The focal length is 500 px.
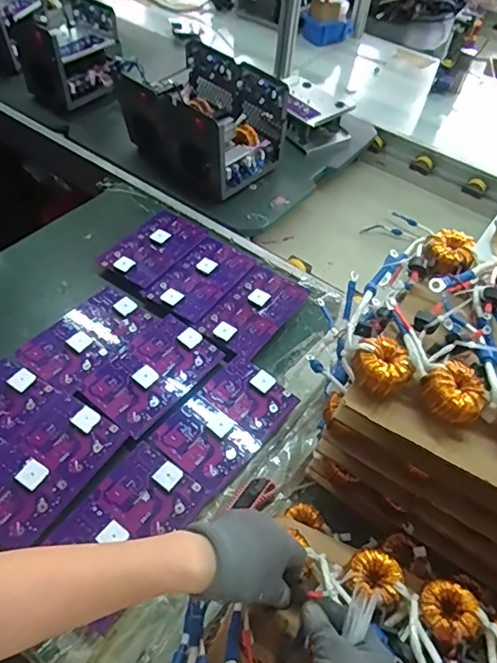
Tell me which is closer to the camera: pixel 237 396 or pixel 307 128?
pixel 237 396

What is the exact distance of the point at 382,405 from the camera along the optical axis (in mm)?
535

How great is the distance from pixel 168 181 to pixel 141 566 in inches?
38.98

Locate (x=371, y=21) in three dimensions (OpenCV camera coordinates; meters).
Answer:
(0.448, -1.125, 1.836)

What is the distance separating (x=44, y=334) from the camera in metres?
0.81

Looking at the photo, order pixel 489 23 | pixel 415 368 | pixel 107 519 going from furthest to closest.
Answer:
pixel 489 23 > pixel 107 519 > pixel 415 368

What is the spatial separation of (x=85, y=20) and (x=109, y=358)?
104.0 cm

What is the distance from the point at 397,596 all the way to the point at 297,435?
279 millimetres

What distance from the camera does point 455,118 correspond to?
1.57 metres

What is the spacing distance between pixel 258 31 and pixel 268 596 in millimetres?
1875

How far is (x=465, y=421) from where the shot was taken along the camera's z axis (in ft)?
1.64

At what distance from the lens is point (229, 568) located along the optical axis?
1.437 ft

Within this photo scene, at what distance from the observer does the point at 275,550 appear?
46.2cm

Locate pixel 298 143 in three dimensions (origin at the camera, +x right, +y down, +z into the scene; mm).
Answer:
(124, -466, 1248)

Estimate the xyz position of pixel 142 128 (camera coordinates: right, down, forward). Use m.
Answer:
(-0.238, -0.453, 1.130)

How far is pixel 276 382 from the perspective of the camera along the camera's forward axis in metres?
0.79

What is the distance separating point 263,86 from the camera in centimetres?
108.5

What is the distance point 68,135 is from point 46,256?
1.455 ft

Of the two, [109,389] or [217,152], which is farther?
[217,152]

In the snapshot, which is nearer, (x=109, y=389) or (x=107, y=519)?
(x=107, y=519)

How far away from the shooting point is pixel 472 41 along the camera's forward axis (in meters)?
1.42

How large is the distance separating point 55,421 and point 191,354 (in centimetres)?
22.5

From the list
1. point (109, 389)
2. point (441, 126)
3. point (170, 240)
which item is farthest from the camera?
point (441, 126)
